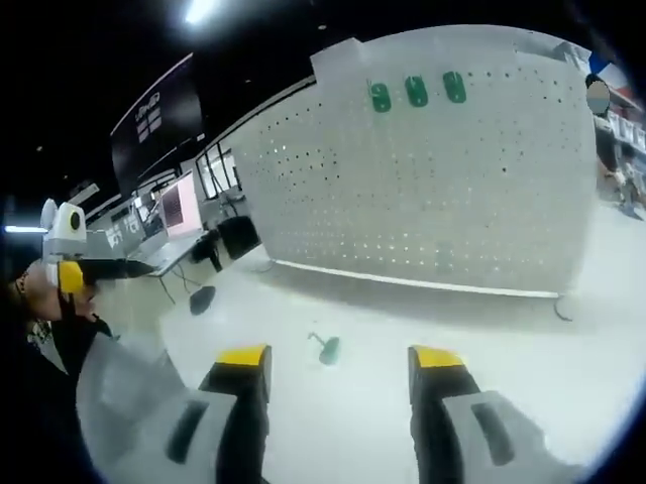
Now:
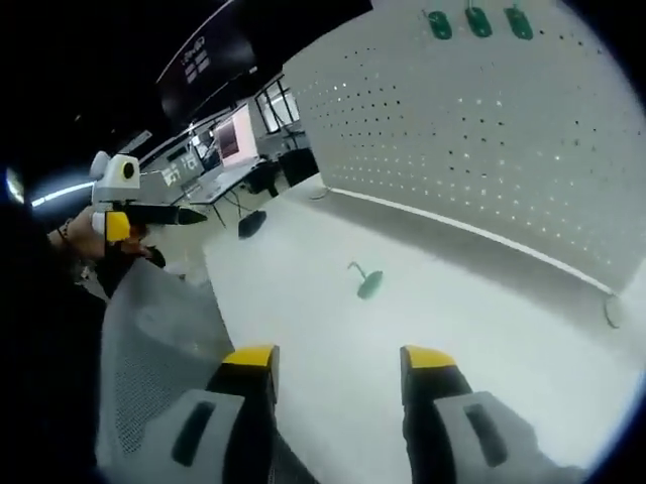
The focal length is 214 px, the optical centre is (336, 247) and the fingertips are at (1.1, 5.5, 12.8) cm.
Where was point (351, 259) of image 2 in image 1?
[308, 329]
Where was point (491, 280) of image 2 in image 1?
[441, 325]
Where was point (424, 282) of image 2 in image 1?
[379, 340]
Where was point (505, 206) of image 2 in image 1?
[443, 258]
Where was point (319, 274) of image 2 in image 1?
[279, 347]
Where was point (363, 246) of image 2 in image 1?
[316, 316]
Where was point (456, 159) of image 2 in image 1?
[394, 223]
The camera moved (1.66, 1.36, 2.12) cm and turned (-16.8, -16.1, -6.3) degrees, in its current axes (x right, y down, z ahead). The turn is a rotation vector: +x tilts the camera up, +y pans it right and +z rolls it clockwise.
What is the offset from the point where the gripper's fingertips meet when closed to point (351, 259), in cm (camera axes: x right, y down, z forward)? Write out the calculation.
Match in image 1: (308, 329)
Lens distortion: too large to triangulate
Estimated depth ~ 33.4 cm
Right of the camera = (x - centre x) * depth / focal length = (351 - 336) * 33.4 / 214 = 2.3 cm
Down from the camera = (y - centre y) * depth / focal length = (259 - 247) * 33.4 / 214 = 1.9 cm
From the fingertips = (right, down, depth) - fingertips = (2.3, 1.9, 33.4) - (1.1, 5.5, 12.8) = (1.2, -3.6, 20.6) cm
Between the fingers? no
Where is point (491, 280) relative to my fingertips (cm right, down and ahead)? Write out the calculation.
Match in image 1: (441, 325)
Lens distortion: too large to triangulate
Estimated depth ~ 22.0 cm
Right of the camera ~ 19.7 cm
Down from the camera ~ 4.2 cm
From the fingertips = (right, down, depth) - fingertips = (19.7, 4.2, 22.0) - (1.1, 5.5, 12.8) = (18.6, -1.3, 9.2) cm
Between the fingers? no
